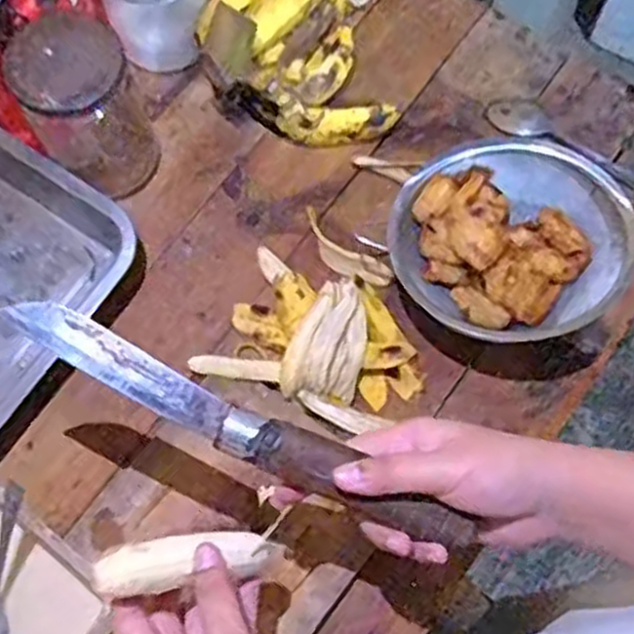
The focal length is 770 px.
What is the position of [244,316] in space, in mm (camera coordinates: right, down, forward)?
(-58, 0, 622)

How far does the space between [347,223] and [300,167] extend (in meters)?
0.064

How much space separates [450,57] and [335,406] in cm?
34.6

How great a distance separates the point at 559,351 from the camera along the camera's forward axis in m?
0.610

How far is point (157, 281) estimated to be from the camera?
0.636m

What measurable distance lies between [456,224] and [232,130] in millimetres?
227

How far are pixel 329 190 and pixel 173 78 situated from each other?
17.8cm

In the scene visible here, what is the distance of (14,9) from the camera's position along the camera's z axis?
1.937 feet

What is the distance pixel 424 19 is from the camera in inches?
28.57

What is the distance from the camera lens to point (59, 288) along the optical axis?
624 millimetres

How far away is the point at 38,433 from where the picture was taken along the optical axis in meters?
0.593

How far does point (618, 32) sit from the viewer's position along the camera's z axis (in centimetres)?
157.5

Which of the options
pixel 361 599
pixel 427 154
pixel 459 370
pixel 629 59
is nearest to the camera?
pixel 361 599

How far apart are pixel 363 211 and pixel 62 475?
12.77 inches

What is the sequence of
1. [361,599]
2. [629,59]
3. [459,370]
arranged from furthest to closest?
[629,59], [459,370], [361,599]

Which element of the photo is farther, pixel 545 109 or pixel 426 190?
pixel 545 109

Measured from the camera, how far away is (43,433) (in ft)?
1.948

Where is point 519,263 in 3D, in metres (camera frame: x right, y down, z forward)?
(0.149, -0.038, 0.571)

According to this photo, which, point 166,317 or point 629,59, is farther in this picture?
point 629,59

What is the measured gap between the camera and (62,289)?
0.624m

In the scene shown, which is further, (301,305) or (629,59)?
(629,59)

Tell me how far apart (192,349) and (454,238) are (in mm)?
220

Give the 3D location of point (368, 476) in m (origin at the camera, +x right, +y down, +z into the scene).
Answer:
(0.026, 0.080, 0.379)
